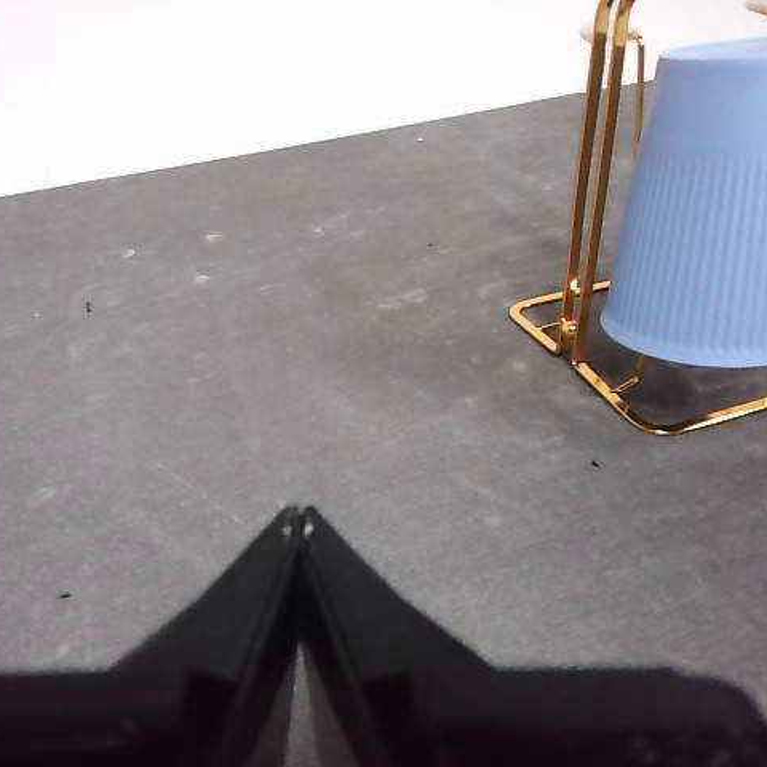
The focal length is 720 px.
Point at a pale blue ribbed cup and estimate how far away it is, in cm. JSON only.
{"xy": [703, 294], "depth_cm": 27.2}
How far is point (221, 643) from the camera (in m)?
0.084
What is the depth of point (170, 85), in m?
0.681
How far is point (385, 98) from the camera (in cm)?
72.7
